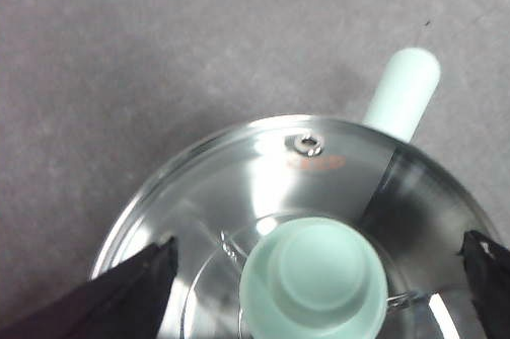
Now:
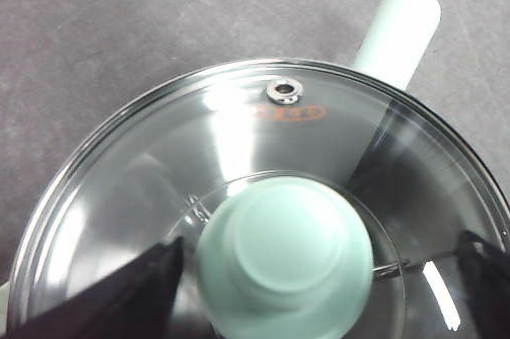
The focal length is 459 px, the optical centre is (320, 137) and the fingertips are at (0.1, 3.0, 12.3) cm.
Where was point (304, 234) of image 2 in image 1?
[335, 264]
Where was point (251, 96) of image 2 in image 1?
[281, 148]
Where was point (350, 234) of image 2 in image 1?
[370, 264]
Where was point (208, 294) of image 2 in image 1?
[255, 315]
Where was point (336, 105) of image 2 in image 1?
[352, 155]
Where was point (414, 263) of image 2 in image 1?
[421, 295]
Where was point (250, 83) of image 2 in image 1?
[280, 137]
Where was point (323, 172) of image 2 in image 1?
[340, 212]
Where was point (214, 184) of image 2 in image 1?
[244, 222]
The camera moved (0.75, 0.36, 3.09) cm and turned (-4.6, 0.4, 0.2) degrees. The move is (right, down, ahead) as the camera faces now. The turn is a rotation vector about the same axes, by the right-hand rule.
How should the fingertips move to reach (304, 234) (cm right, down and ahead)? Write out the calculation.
In image 1: (335, 264)
Lens distortion: small
Without the rotation = (335, 264) rotated by (4.6, -0.4, -0.2) degrees = (332, 225)
Shift in x = 332 - 304 = 28 px
Pixels from centre = 332 - 320 = 12 px
Depth = (focal length * move right - pixels from centre * move ahead) / shift = (459 * 0.75 - 12 * 3.09) / 28 = (344.25 - 37.08) / 28 = 307.17 / 28 = 11.0 cm
Right of the camera = (x - centre x) * depth / focal length = (304 - 320) * 11.0 / 459 = -0.4 cm
Down from the camera = (y - centre y) * depth / focal length = (234 - 137) * 11.0 / 459 = 2.3 cm
Offset = (right, down, depth) - fingertips = (-0.4, 2.3, 11.0) - (0.1, 3.0, 12.3) = (-0.5, -0.7, -1.3) cm
If I closed now, would that point be between the fingertips? maybe
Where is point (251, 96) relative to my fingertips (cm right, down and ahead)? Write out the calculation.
In image 1: (281, 148)
Lens distortion: small
Without the rotation = (281, 148) rotated by (4.6, -0.4, -0.2) degrees = (278, 111)
Shift in x = 278 - 251 = 27 px
Pixels from centre = 278 - 320 = -42 px
Depth = (focal length * move right - pixels from centre * move ahead) / shift = (459 * 0.75 - (-42) * 3.09) / 27 = (344.25 - (-129.78)) / 27 = 474.03 / 27 = 17.6 cm
Right of the camera = (x - centre x) * depth / focal length = (251 - 320) * 17.6 / 459 = -2.6 cm
Down from the camera = (y - centre y) * depth / focal length = (96 - 137) * 17.6 / 459 = -1.6 cm
Offset = (right, down, depth) - fingertips = (-2.6, -1.6, 17.6) - (0.1, 3.0, 12.3) = (-2.7, -4.6, 5.3) cm
If I closed now, would that point be between the fingertips? no
